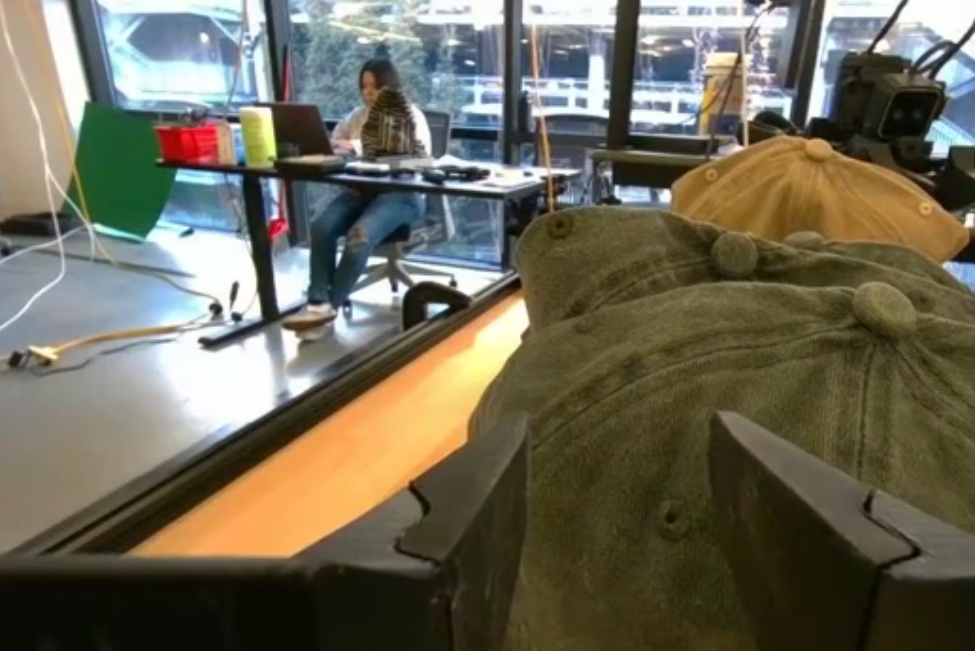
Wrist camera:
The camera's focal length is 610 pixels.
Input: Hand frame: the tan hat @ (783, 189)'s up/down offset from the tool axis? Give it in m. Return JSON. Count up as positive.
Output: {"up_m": 0.006}
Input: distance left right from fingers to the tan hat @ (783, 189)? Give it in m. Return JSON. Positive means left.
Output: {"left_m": -0.128}
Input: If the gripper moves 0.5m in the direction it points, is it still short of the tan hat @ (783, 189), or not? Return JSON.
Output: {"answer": false}
